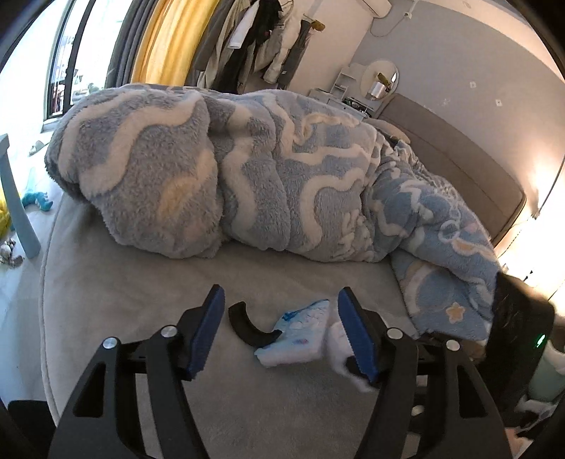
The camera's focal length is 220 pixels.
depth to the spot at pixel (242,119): 20 centimetres
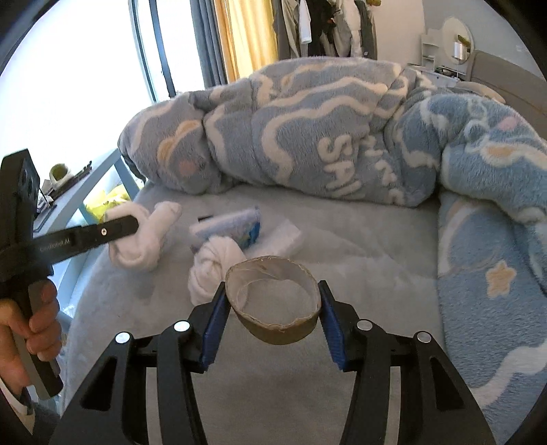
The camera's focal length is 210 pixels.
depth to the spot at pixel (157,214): 18 centimetres
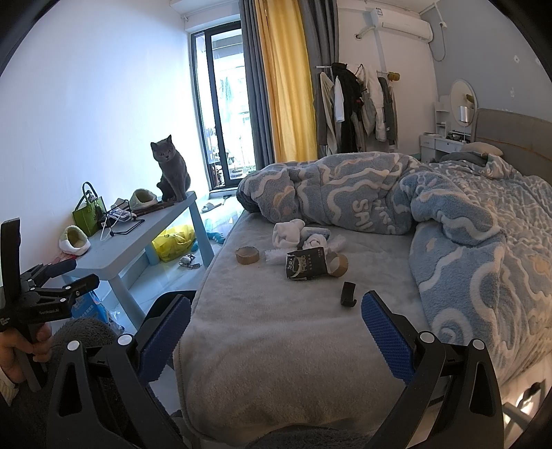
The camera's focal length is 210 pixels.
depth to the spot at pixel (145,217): 81 centimetres
